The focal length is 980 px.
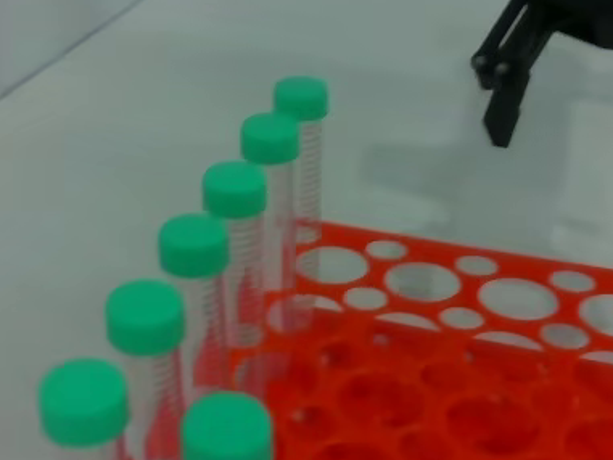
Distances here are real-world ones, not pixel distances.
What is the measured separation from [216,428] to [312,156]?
7.19 inches

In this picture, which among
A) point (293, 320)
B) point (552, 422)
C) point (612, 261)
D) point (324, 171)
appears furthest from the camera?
point (324, 171)

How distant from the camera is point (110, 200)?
0.529 meters

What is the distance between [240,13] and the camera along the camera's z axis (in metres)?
0.777

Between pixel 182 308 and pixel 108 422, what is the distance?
43 mm

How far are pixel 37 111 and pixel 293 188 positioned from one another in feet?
1.025

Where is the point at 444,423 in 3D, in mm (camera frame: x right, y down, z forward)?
(44, 62, 311)

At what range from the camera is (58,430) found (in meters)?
0.219

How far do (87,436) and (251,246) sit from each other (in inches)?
4.50

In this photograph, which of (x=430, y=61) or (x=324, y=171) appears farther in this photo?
(x=430, y=61)

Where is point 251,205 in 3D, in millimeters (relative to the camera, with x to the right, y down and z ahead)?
(-17, -8, 308)

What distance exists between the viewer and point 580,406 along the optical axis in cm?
32.0

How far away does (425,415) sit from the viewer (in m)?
0.315

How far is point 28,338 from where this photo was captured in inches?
16.74

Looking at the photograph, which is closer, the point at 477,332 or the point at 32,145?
the point at 477,332

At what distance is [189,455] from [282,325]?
0.151 m

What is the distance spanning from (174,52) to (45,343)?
0.335 m

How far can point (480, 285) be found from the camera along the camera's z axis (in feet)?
1.234

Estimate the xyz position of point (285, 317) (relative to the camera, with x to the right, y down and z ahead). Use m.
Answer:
(-0.008, 0.033, 0.365)

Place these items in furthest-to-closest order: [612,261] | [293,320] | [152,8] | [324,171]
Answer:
[152,8]
[324,171]
[612,261]
[293,320]

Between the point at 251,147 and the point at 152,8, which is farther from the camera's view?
the point at 152,8

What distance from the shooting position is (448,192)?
546mm

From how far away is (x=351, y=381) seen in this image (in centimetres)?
33.0
